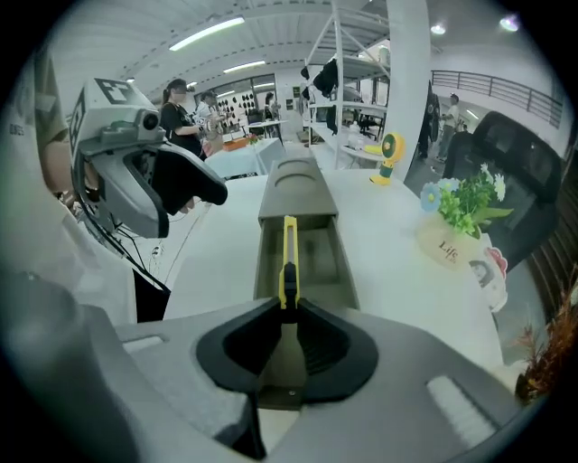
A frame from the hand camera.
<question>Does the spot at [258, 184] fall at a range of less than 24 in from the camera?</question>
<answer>Yep.</answer>
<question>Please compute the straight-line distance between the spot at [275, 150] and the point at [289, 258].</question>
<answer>About 59.2 in.</answer>
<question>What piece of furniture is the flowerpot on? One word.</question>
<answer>Table</answer>
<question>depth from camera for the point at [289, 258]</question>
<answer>About 4.6 in.</answer>
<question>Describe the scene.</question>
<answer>A gripper with black fingertips holds a slim yellow and black object over a long, open gray-green container on a white table. A potted plant with flowers and a small yellow fan stand on the table, and part of another robot arm is at the left. People, tables and white shelving are visible in the bright room behind.</answer>
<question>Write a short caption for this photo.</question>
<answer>Robot gripper above an open container</answer>
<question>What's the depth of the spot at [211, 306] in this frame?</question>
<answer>About 6.8 in.</answer>
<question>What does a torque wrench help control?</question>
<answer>How tightly a bolt is fastened</answer>
